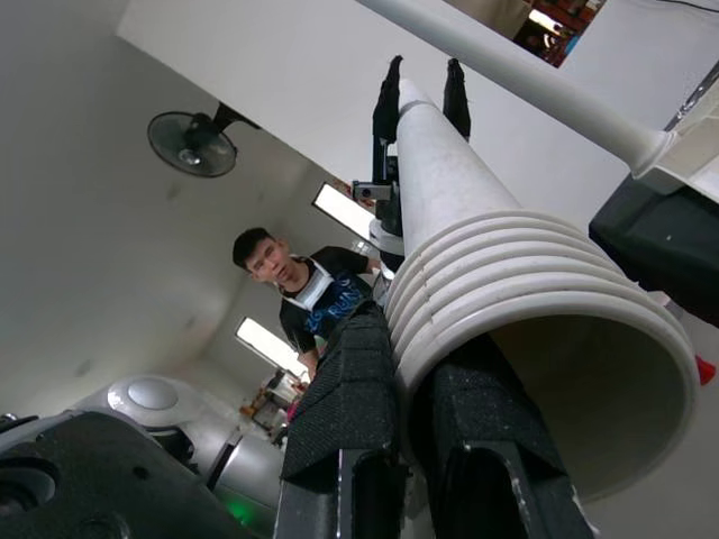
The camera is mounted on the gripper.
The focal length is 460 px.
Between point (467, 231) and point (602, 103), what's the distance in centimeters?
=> 49.6 centimetres
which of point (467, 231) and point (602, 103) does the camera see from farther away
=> point (602, 103)
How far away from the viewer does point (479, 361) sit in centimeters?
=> 6.6 centimetres
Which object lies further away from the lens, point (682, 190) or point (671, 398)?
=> point (682, 190)
